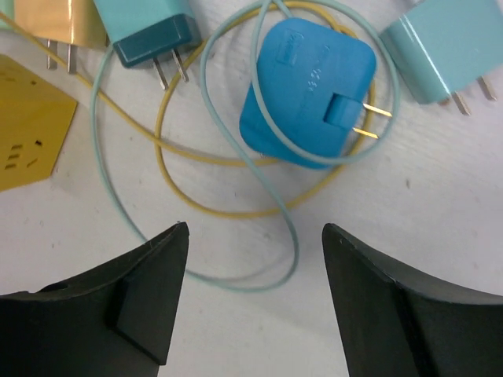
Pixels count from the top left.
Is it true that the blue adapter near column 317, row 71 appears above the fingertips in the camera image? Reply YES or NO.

YES

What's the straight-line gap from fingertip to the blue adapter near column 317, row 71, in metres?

0.081 m

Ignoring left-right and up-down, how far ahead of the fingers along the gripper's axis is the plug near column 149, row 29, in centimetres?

7.5 cm

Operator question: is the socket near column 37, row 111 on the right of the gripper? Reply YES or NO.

NO

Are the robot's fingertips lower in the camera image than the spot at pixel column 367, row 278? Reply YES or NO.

NO

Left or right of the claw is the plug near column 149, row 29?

left

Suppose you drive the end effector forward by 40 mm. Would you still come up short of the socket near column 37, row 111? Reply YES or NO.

YES

